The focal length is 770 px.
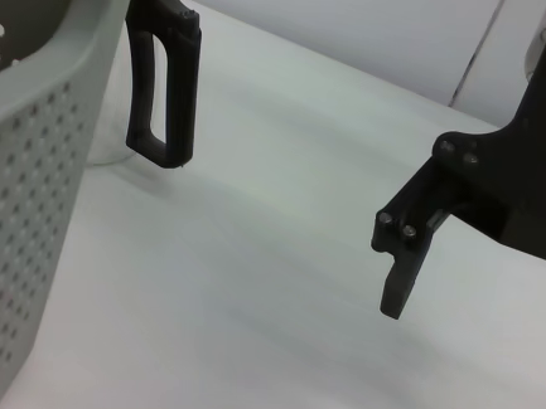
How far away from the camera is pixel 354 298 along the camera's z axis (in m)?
0.427

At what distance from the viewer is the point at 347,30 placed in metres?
0.805

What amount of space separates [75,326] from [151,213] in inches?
4.41

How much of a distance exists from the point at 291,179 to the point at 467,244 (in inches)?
5.03

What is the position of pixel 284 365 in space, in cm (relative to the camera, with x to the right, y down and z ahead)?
(0.5, 7.5, 35.8)

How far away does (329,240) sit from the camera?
1.550ft

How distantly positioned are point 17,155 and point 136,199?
247mm

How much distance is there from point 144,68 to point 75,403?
208 millimetres

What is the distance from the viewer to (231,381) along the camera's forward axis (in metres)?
0.337

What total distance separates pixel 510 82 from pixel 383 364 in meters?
0.490

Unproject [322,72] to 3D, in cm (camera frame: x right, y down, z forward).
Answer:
(4.8, -13.0, 75.6)

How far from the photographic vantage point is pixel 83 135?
250 mm

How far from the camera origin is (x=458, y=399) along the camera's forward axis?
0.382 metres

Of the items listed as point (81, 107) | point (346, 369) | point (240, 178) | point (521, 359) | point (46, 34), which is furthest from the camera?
point (240, 178)

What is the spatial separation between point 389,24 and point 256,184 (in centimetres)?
35.8

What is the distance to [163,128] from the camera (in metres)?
0.503

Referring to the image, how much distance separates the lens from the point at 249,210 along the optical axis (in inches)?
18.55

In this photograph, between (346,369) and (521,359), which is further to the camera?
(521,359)

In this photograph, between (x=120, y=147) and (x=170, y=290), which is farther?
(x=120, y=147)

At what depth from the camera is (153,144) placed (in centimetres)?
44.8

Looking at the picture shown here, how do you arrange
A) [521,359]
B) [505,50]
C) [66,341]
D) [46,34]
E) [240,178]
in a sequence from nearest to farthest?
1. [46,34]
2. [66,341]
3. [521,359]
4. [240,178]
5. [505,50]

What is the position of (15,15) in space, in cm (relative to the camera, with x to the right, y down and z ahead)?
(-9.4, -6.9, 28.0)

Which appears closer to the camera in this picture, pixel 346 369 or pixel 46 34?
pixel 46 34
